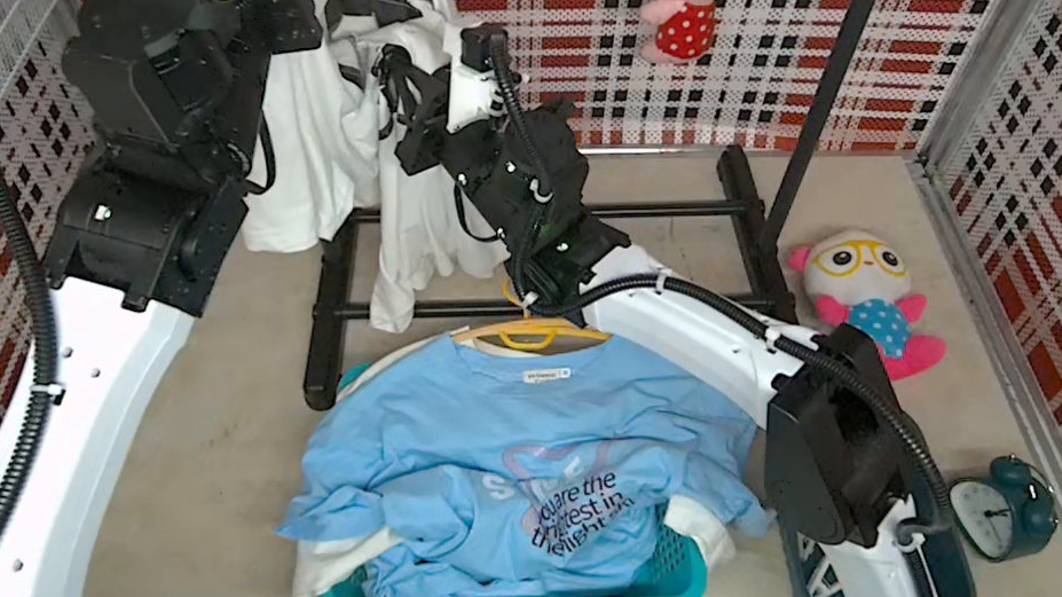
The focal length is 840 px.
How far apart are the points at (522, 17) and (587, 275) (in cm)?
56.4
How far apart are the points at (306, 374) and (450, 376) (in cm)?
21.0
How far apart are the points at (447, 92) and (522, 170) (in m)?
0.116
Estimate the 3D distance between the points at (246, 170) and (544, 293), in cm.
27.1
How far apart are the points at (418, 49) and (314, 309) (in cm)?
40.6
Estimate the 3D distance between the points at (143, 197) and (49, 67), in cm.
75.2
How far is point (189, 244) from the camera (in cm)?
43.9
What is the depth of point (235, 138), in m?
0.474
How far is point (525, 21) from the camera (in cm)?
112.1
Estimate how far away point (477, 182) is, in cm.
71.1
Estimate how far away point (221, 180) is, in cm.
45.5
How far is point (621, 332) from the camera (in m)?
0.663
